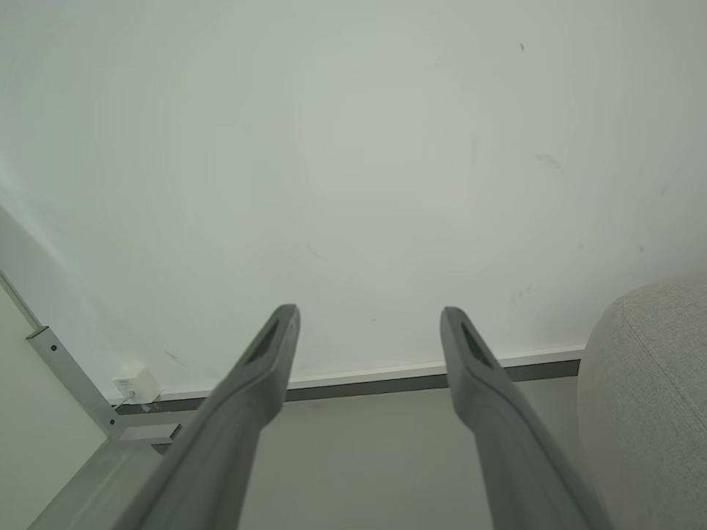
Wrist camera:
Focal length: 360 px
Compute the depth of the surface at (425, 352) in camera coordinates.
(1) 1.27 meters
(2) 0.74 meters
2

What's the camera depth reading for the surface at (693, 452)?
(1) 0.22 meters
(2) 0.11 meters
(3) 0.43 meters
(4) 0.83 meters
1

is the surface at (676, 451) nearer to camera compared to the surface at (220, 318)
(1) Yes
(2) No
1

What's the distance from my viewpoint to the surface at (244, 255)?
(1) 0.74 meters
(2) 1.48 meters
1

Give me the range from the camera to the surface at (365, 33).
(1) 0.19 meters
(2) 0.53 meters
(3) 0.32 meters
(4) 0.89 meters
2

How far off is the surface at (660, 241) from whoever took this picture?
(1) 0.55 meters
(2) 0.33 meters
1

